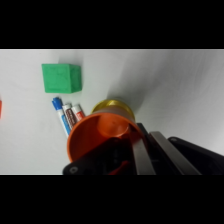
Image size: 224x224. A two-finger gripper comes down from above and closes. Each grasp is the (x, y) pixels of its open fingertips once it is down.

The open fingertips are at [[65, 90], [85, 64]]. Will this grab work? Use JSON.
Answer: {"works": false, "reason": "finger_hits_object"}

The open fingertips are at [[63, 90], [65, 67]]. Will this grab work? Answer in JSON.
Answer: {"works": false, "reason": "too_narrow"}

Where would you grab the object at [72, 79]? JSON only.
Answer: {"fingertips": [[62, 96], [67, 60]]}

